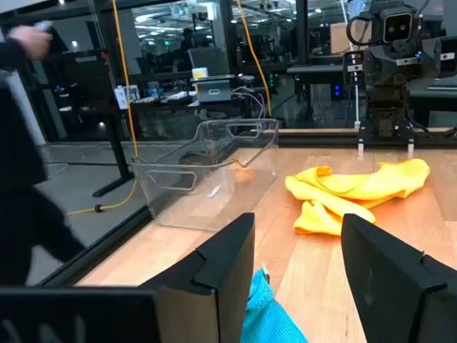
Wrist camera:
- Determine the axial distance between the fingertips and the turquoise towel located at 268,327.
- around 4in
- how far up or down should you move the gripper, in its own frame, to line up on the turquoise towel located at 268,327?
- down: 6in
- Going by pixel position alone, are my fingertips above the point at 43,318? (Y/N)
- Y
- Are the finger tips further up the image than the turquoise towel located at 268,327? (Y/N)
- Y
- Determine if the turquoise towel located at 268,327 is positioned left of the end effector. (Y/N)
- Y
